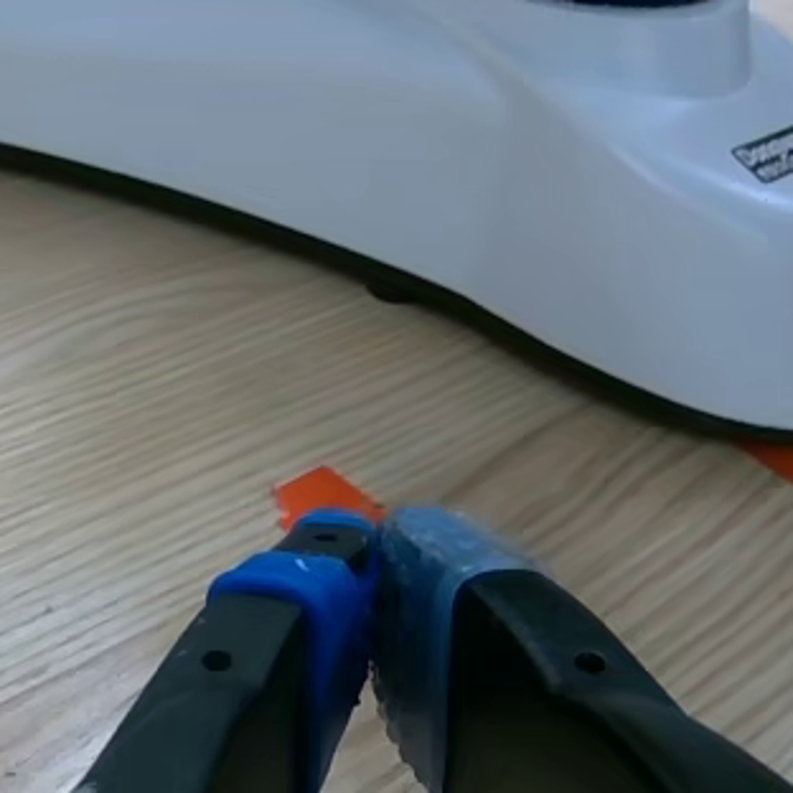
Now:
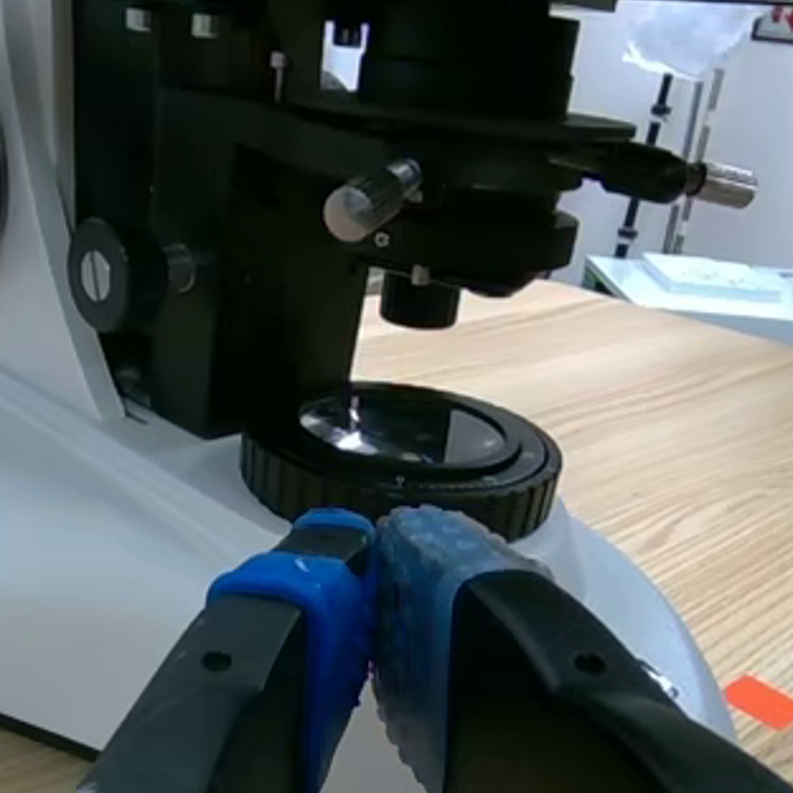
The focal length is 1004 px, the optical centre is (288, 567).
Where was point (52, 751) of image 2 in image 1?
[225, 238]
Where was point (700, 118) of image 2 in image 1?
out of view
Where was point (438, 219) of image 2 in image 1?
out of view
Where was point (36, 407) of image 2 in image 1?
out of view
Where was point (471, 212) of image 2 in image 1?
out of view
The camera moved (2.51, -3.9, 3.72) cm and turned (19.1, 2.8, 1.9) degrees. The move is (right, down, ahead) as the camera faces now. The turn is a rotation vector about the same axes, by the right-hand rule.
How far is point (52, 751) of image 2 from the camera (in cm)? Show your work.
Match in image 1: (225, 238)
Lens distortion: small
Corrected for the turn = (225, 238) rotated by (-19.1, -2.8, -1.9) degrees = (174, 586)
Parallax in y = 586 - 751 = -165 px
Pixels from centre = 586 - 567 = 19 px
Depth = (focal length · move down - pixels from centre · move ahead) / parallax = (1004 · (-3.9) - 19 · 3.72) / (-165) = (-3915.6 - 70.68) / (-165) = -3986.28 / (-165) = 24.2 cm
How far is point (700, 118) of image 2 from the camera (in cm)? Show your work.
Match in image 1: out of view, so can't triangulate
Estimated depth ≈ 255.7 cm
